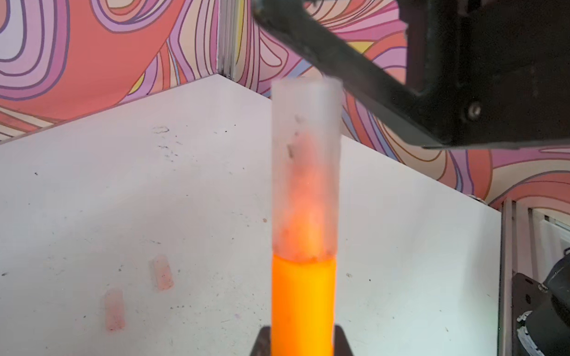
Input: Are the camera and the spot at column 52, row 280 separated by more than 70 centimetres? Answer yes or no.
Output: no
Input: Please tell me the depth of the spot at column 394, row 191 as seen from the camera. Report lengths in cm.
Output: 55.5 centimetres
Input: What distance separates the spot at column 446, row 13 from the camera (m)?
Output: 0.105 metres
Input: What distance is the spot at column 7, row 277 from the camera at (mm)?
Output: 334 millimetres
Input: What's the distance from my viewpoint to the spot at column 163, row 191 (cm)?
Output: 46.0 centimetres
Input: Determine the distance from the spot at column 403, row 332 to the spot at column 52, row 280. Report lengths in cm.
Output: 38.7 centimetres
